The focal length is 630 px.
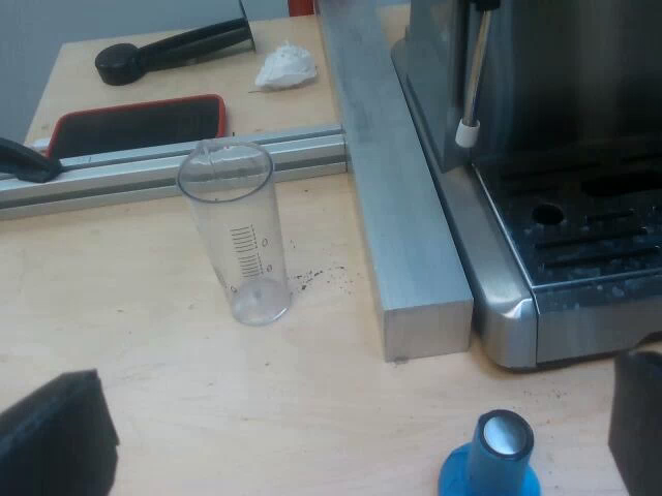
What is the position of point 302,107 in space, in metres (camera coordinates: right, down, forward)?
(-0.034, -0.145, 0.584)

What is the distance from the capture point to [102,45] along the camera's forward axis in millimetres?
691

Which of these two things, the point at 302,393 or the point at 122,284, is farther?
the point at 122,284

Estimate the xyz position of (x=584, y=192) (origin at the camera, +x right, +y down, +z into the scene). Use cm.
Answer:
(15.3, -4.4, 39.3)

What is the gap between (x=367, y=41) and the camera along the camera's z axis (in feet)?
1.828

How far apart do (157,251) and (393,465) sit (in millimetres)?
239

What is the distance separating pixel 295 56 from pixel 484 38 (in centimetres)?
29.1

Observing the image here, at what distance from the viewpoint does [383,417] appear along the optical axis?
0.358 meters

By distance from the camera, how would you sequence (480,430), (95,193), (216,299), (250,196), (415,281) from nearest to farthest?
(480,430) < (250,196) < (415,281) < (216,299) < (95,193)

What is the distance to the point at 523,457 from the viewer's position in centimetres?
26.6

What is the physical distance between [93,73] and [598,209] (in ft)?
1.696

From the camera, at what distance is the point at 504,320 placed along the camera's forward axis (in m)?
0.341

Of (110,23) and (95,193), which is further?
(110,23)

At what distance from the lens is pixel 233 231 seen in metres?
0.343

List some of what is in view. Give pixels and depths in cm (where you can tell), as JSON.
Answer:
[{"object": "pale wooden table", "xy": [155, 342], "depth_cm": 40.8}, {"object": "long aluminium bar", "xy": [399, 207], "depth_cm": 40.4}, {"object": "blue tamper", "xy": [494, 460], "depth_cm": 27.1}, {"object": "clear measuring glass", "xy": [236, 243]}, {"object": "espresso machine", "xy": [578, 237], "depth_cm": 36.8}]

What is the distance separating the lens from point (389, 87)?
19.84 inches

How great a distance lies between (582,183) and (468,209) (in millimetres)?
74

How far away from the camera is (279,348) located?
0.397 meters
